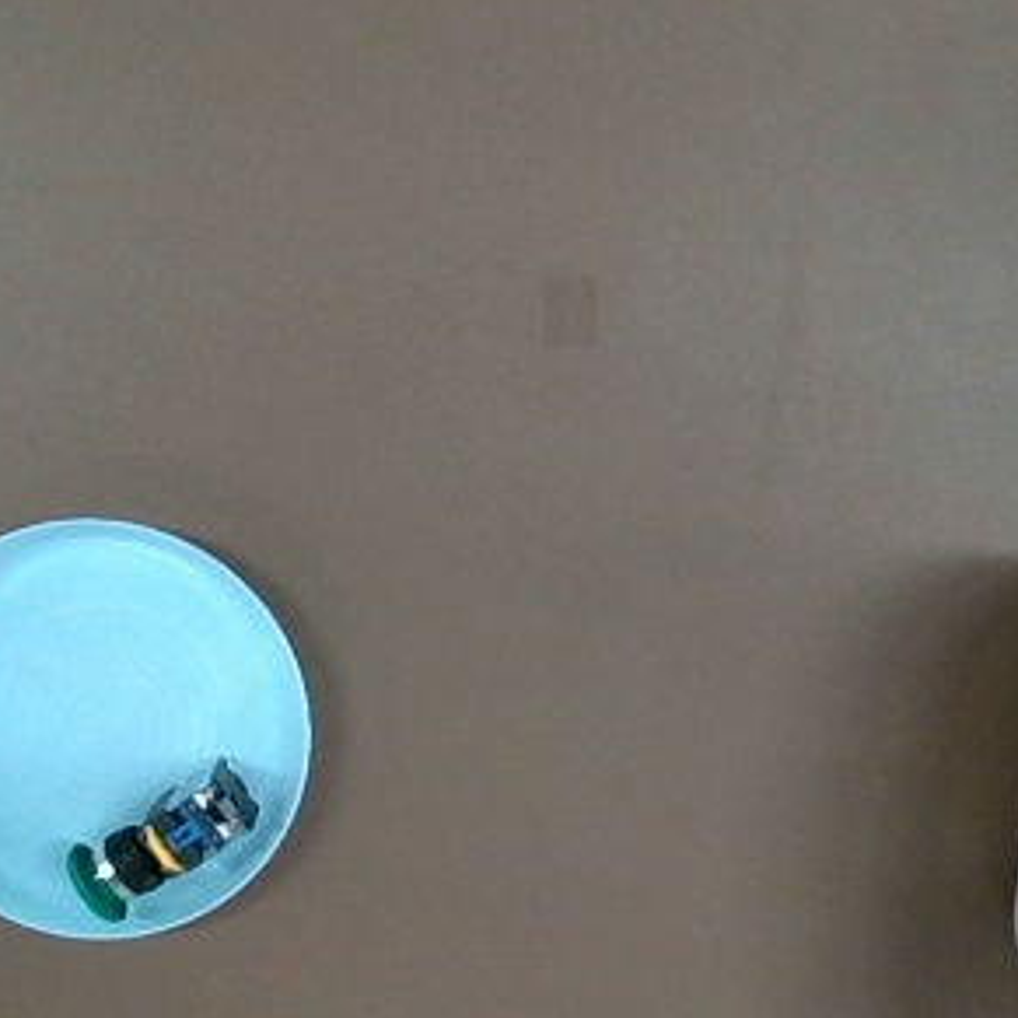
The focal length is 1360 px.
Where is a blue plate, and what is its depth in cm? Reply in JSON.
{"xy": [75, 673], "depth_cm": 59.3}
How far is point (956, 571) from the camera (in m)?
0.60
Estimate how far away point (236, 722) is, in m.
0.60
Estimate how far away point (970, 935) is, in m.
0.62
